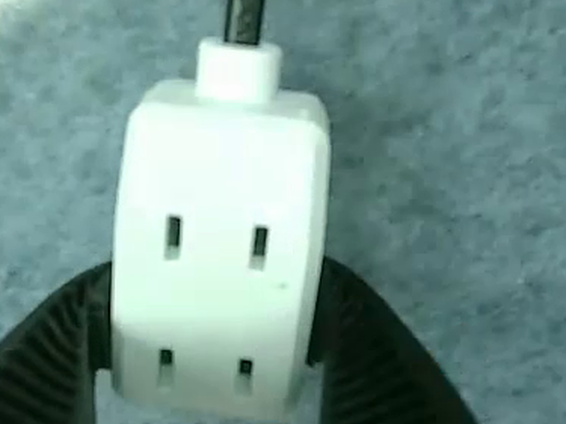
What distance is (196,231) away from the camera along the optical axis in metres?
0.10

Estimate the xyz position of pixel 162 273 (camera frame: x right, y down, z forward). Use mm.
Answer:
(-18, 9, 102)

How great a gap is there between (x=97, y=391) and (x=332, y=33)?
4.00 inches

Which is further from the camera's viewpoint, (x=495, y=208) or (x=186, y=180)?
(x=495, y=208)

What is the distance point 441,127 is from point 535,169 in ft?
0.07

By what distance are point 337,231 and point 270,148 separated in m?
0.05

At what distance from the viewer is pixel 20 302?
0.15 m

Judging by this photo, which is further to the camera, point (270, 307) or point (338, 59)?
point (338, 59)

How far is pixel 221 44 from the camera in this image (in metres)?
0.10

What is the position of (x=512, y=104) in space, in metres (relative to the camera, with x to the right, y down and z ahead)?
(0.044, -0.021, 0.133)

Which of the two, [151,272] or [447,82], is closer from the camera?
[151,272]

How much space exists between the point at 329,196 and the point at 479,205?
1.22 inches

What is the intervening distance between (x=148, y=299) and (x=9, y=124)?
0.05 m

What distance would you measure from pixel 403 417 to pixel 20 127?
0.09 meters

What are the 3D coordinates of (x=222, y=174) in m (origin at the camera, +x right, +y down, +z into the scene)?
(-0.009, -0.005, 0.096)

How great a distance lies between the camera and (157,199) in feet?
0.32

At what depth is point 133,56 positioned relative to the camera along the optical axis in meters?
0.12

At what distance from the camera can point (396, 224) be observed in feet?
0.48

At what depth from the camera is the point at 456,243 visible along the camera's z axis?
0.15m

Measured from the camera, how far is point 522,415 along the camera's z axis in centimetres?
17.7

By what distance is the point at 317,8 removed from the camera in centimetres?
12.2

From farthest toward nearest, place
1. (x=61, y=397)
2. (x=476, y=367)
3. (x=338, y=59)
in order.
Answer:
1. (x=476, y=367)
2. (x=338, y=59)
3. (x=61, y=397)

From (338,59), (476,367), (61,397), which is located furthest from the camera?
(476,367)
